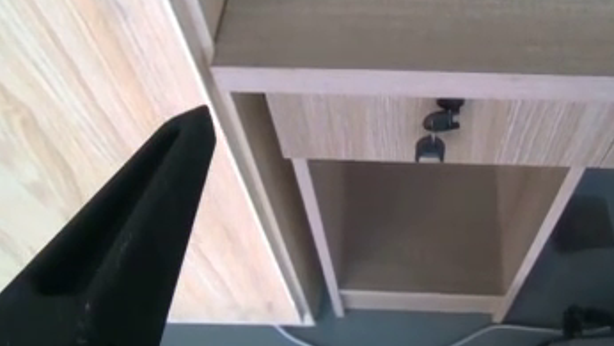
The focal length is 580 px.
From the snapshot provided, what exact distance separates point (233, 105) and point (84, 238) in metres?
0.38

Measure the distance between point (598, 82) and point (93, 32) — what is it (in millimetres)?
343

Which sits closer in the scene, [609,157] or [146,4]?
[146,4]

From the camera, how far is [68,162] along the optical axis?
0.56 metres

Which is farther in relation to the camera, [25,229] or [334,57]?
[25,229]

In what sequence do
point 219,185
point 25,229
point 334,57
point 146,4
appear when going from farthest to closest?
point 25,229, point 219,185, point 334,57, point 146,4

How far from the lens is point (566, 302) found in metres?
0.98

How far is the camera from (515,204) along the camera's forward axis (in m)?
0.83

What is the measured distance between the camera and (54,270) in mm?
92

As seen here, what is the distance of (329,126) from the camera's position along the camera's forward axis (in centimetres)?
48.5

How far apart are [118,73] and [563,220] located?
0.89 metres

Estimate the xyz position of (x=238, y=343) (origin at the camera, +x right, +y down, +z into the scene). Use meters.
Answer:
(-0.111, 0.286, 1.016)

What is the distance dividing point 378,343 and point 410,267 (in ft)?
0.49

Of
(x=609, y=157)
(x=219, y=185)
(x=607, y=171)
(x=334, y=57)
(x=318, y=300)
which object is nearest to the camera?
(x=334, y=57)

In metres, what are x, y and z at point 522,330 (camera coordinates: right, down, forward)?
(0.366, 0.270, 0.967)

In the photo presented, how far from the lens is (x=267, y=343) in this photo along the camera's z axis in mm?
1010

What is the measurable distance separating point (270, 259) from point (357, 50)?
1.270 ft

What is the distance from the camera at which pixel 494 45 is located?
40.0 centimetres

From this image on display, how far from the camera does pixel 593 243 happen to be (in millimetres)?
1029

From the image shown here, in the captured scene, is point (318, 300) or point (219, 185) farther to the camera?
point (318, 300)

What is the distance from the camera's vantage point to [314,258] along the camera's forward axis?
2.954 ft

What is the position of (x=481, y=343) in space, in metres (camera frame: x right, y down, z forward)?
(0.293, 0.287, 0.965)

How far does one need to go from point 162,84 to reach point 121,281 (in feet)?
1.20
